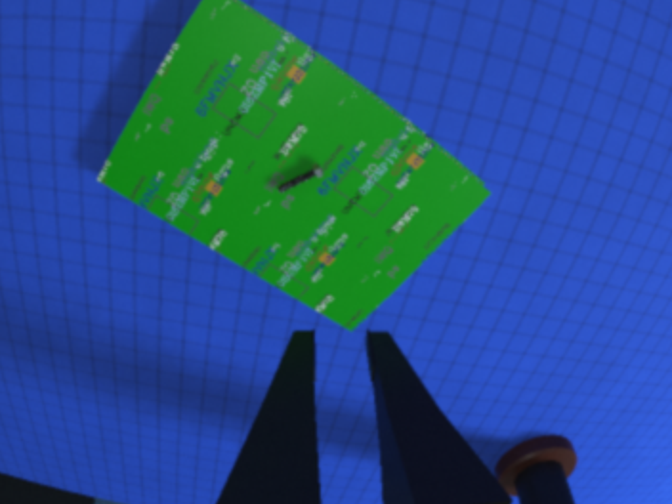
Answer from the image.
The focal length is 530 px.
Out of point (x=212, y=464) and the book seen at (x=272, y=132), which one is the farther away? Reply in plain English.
Point (x=212, y=464) is the farther one.
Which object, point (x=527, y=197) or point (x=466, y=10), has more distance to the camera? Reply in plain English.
That's point (x=527, y=197).
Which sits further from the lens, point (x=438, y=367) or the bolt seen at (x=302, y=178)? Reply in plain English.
It would be point (x=438, y=367).
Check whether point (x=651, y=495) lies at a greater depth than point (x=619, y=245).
Yes.
